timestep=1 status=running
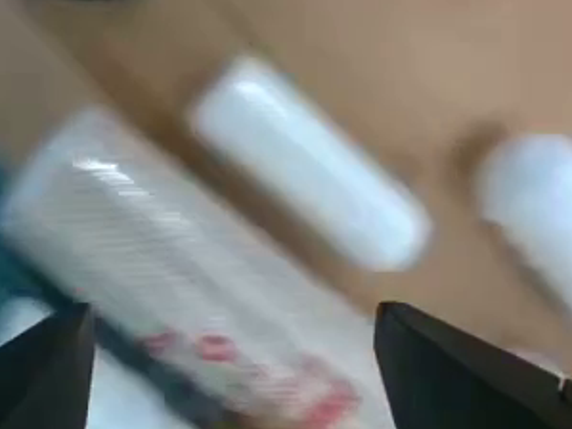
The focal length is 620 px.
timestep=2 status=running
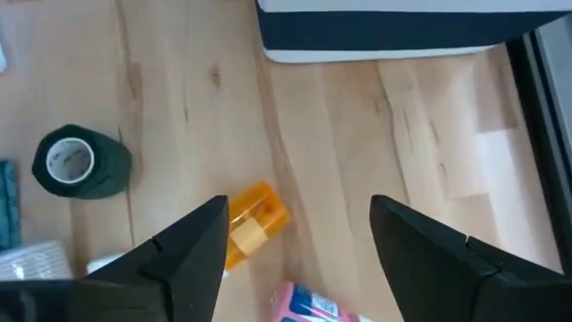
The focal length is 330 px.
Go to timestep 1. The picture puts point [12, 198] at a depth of 14cm.
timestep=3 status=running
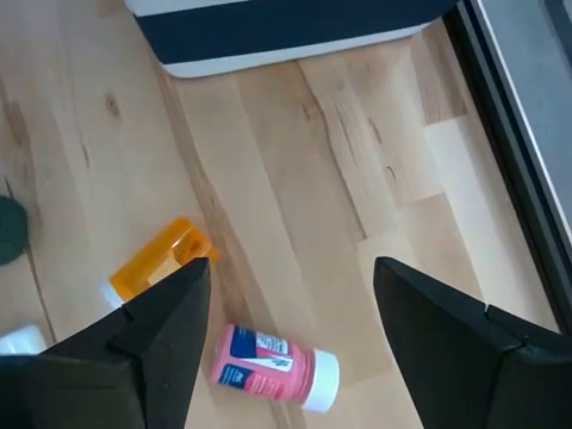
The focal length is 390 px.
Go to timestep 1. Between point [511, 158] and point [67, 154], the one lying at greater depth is point [511, 158].
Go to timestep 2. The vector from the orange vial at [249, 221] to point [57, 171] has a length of 13cm.
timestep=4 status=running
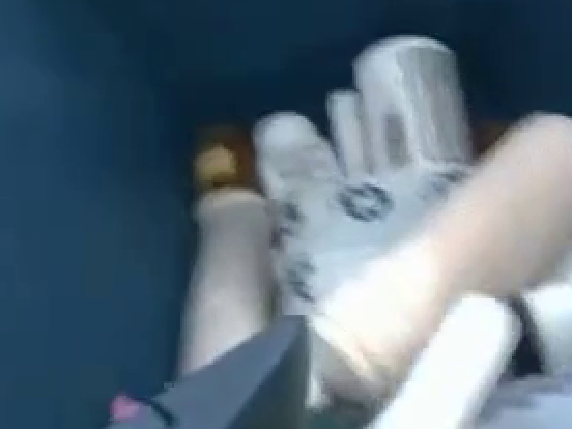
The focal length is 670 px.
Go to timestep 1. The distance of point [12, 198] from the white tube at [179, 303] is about 5cm.
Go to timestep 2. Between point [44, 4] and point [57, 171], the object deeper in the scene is point [44, 4].
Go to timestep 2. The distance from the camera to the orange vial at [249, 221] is 24cm.
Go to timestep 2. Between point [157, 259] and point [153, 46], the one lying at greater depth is point [153, 46].
